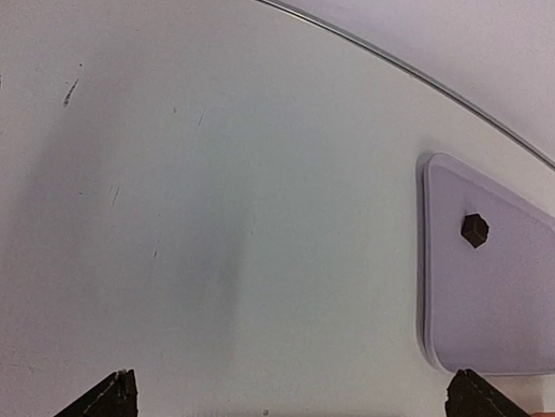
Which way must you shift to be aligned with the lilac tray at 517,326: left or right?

Right

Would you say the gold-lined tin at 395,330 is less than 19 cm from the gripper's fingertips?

I don't see any gold-lined tin in this image.

